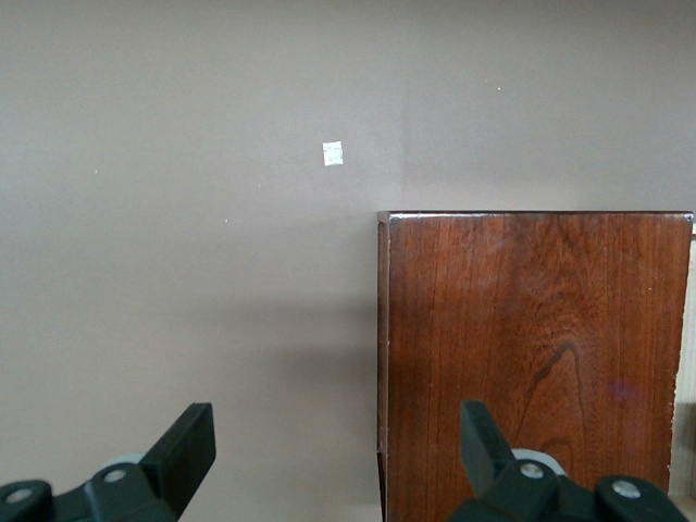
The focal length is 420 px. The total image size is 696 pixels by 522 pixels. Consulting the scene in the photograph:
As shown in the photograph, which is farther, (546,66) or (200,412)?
(546,66)

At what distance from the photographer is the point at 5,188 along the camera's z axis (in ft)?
1.837

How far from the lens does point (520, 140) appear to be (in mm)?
548

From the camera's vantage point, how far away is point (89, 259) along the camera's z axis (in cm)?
57.0

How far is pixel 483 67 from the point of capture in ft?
1.764

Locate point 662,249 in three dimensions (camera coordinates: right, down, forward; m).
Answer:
(0.264, -0.014, 0.354)

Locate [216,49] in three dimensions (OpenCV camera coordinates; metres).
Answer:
(-0.173, -0.278, 0.537)

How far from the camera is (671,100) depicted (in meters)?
0.541

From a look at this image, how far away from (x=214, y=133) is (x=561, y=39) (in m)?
0.462

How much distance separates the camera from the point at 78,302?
0.577 meters

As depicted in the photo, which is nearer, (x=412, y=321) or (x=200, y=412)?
(x=200, y=412)

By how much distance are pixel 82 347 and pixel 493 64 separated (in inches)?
26.51

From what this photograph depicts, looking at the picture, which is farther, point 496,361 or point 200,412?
point 496,361

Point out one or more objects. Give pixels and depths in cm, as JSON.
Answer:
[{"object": "box", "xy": [533, 360], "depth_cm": 36.6}]

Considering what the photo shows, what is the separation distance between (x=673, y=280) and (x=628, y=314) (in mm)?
48

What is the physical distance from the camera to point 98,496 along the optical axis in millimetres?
99

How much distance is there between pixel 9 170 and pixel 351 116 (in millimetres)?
461

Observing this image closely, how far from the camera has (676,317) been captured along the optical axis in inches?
14.23
